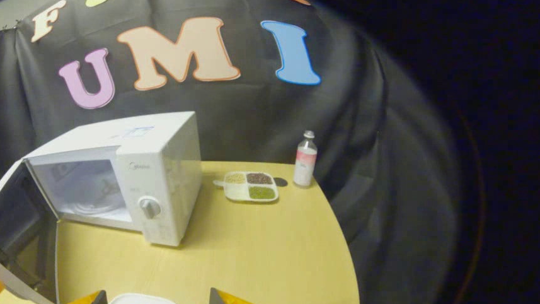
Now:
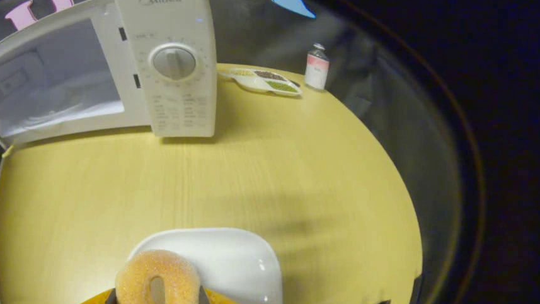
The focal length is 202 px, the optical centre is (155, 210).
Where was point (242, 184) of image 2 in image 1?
[183, 277]
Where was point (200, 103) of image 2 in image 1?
[167, 229]
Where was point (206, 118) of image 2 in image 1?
[171, 236]
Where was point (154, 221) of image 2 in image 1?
[129, 288]
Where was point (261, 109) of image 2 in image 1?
[231, 219]
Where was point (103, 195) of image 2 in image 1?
[109, 269]
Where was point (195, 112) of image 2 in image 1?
[164, 233]
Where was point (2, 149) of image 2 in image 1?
[56, 218]
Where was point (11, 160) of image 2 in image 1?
[64, 227]
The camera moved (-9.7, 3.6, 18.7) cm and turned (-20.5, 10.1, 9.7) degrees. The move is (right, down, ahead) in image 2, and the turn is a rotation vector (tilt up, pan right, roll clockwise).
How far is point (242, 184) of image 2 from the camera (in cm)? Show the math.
In image 1: (183, 277)
Lens distortion: too large to triangulate
Depth ~ 20.7 cm
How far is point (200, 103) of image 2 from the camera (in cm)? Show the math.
In image 1: (167, 229)
Lens distortion: too large to triangulate
Depth ~ 18.5 cm
